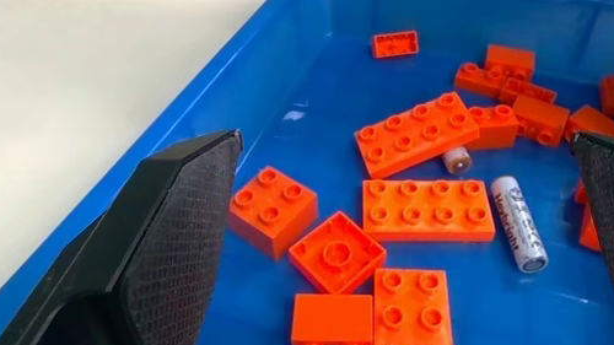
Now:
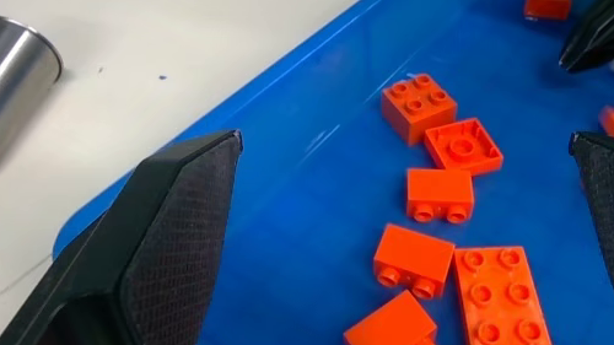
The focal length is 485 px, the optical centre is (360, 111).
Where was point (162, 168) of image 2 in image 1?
on the gripper
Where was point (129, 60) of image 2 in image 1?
out of view
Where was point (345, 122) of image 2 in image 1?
hidden
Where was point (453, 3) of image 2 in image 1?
[295, 63]
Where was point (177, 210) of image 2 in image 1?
on the gripper
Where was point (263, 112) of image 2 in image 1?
hidden
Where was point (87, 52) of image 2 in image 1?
out of view
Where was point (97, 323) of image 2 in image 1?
on the gripper
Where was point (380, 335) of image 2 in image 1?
out of view
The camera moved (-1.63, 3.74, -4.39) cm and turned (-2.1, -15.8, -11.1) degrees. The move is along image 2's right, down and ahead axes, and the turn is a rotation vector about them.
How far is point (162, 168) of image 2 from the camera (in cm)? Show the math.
Same point in image 1: it moves with the camera, so can't triangulate
Depth by eye ≈ 7.4 cm
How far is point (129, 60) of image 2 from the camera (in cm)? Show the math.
Same point in image 1: out of view, so can't triangulate
Depth by eye ≈ 33.5 cm
